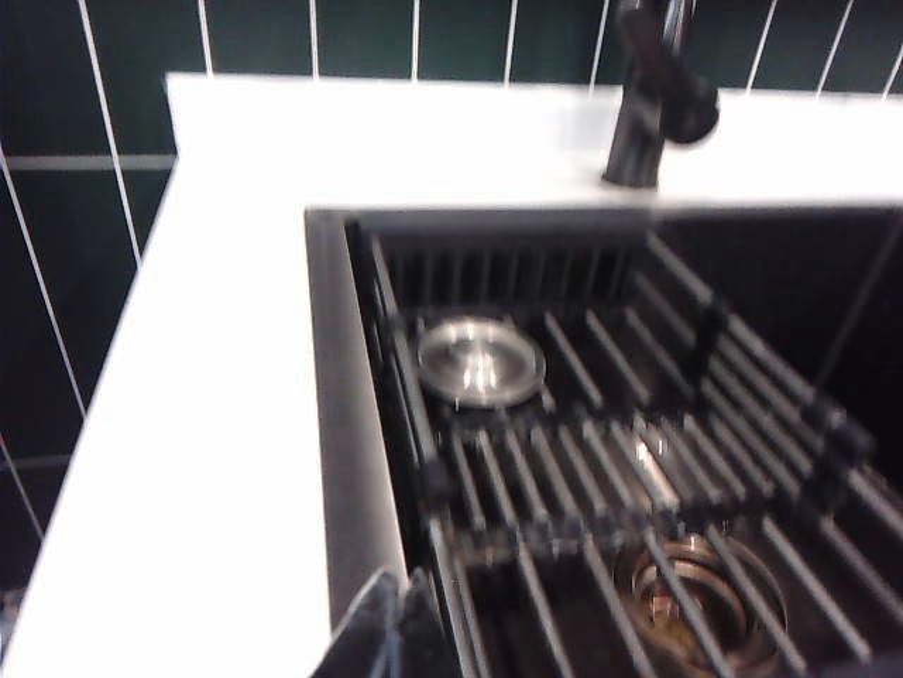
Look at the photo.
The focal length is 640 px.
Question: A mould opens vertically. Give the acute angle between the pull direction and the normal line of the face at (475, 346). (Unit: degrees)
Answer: 8

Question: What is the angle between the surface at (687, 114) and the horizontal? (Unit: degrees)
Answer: 88

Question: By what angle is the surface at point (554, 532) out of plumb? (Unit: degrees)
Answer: 88

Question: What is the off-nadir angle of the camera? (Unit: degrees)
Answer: 57

